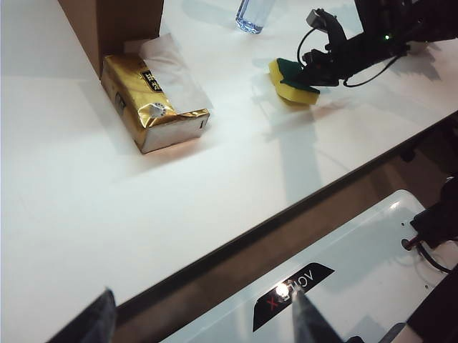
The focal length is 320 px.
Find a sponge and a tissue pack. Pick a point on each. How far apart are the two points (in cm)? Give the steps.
Sponge: pixel (283, 69), depth ≈ 60.1 cm
Tissue pack: pixel (145, 110), depth ≈ 42.4 cm
Gap across the image ≈ 23.3 cm
Depth gap = 60.1 − 42.4 = 17.7 cm
Total distance = √(gap across the image² + depth gap²) = √(23.3² + 17.7²) = 29.3 cm
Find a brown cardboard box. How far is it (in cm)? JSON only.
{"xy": [104, 24], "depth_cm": 42.2}
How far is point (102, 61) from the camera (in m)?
0.469
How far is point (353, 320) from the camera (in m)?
0.435
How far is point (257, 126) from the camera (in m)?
0.560
